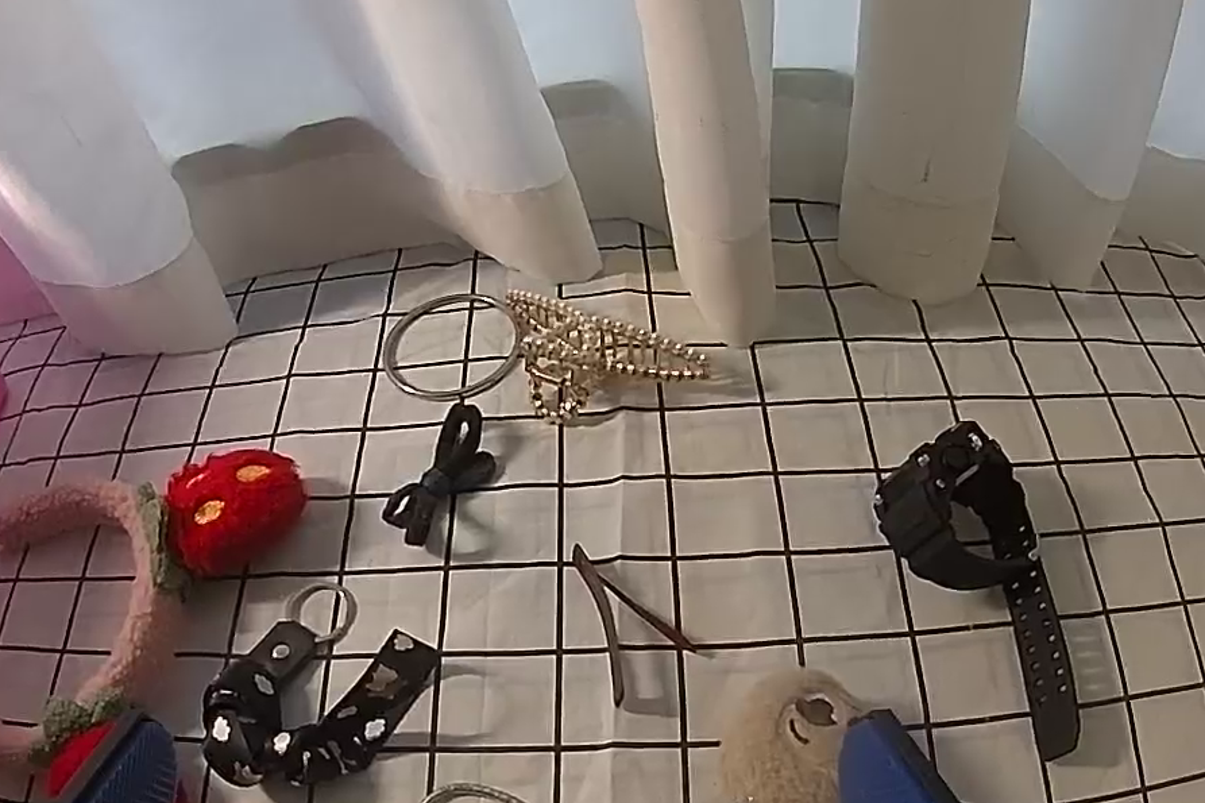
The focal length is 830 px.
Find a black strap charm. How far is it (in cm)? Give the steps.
Position in the image: (462, 470)
Opposite edges: (404, 542), (482, 429)
Apparent span = √((482 − 404)² + (542 − 429)²) = 137 px
True span ≈ 6.2 cm
Depth = focal length × true span / apparent span = 830 × 6.2 / 137 = 37.6 cm
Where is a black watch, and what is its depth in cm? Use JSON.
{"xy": [957, 470], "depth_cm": 27.4}
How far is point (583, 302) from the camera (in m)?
0.417
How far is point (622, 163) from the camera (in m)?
0.423
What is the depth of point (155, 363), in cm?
45.1
